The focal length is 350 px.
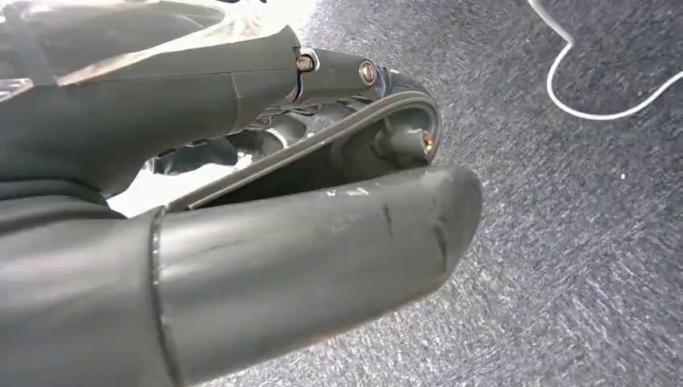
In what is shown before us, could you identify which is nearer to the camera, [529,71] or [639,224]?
[639,224]

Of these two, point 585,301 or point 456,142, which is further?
point 456,142

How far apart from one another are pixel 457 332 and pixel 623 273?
262 mm

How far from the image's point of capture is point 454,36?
0.796 metres

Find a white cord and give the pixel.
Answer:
(598,116)

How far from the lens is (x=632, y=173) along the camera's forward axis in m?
0.513

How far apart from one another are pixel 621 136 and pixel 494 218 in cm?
22.9

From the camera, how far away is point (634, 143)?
20.64 inches

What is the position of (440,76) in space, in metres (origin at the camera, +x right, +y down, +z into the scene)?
(0.211, -0.270, 0.784)

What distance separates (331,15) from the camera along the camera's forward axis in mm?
1137

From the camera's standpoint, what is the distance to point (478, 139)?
0.683 metres

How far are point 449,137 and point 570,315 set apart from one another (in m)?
0.388

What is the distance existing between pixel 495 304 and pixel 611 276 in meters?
0.169

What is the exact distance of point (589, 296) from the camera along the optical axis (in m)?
0.498

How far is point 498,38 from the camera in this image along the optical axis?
724 millimetres

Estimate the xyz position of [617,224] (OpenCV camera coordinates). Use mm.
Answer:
(400, 43, 505)

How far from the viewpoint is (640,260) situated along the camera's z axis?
477 mm
